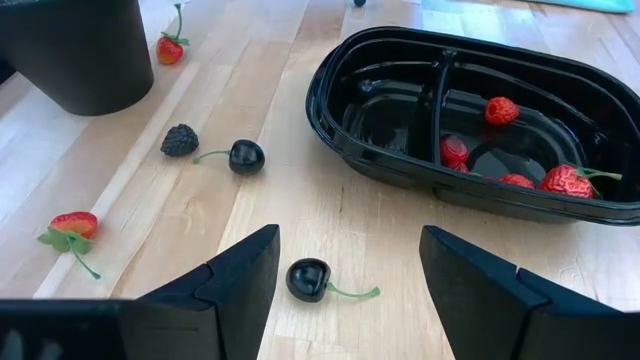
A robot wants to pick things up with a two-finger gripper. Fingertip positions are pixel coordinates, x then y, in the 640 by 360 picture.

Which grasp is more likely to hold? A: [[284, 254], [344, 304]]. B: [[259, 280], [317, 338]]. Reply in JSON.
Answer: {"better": "A", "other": "slips"}

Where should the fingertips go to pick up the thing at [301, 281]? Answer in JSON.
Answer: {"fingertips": [[268, 282], [348, 284]]}

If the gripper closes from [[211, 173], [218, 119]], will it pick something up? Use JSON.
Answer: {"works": false, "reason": "misses"}

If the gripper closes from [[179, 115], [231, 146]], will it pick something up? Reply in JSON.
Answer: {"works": false, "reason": "misses"}

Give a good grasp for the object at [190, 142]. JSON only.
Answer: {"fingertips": [[157, 130], [208, 165]]}

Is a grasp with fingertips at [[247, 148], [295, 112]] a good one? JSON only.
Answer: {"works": false, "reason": "finger_hits_object"}

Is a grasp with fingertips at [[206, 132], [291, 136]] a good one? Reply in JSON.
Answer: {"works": false, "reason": "misses"}

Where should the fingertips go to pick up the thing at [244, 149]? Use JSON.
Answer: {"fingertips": [[214, 169], [278, 157]]}

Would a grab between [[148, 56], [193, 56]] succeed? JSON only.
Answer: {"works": true}

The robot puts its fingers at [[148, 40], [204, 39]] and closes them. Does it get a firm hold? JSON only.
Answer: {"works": false, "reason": "slips"}

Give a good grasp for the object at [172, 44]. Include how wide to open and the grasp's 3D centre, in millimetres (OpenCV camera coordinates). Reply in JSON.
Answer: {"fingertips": [[150, 50], [196, 51]], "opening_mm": 44, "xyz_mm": [-148, -131, 318]}

